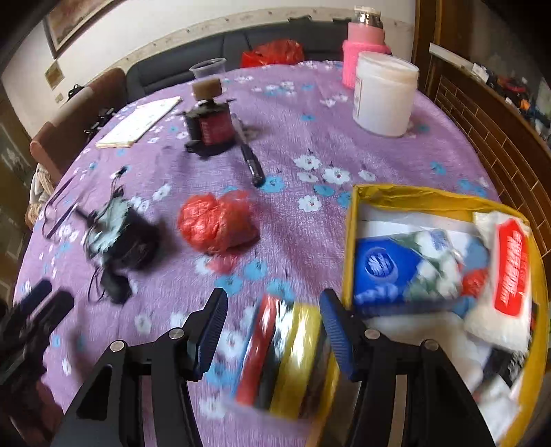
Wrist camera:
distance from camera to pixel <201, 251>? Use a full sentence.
The photo places pixel <201, 251> at a depth of 0.173 meters.

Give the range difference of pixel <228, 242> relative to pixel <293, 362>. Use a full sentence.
Along the viewing axis, pixel <228, 242> lies beyond pixel <293, 362> by 0.050 meters.

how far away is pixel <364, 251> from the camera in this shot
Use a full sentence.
Pixel <364, 251> lies at roughly 0.130 meters from the camera.

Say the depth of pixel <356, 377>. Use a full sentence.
Relative to the camera, pixel <356, 377> sits at a depth of 0.062 meters.

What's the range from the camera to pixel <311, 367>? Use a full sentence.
The camera depth at pixel <311, 367> is 0.110 meters.

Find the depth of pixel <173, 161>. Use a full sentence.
The depth of pixel <173, 161> is 0.244 meters.

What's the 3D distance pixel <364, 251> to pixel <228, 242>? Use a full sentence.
distance from pixel <364, 251> to pixel <228, 242> is roughly 0.100 meters

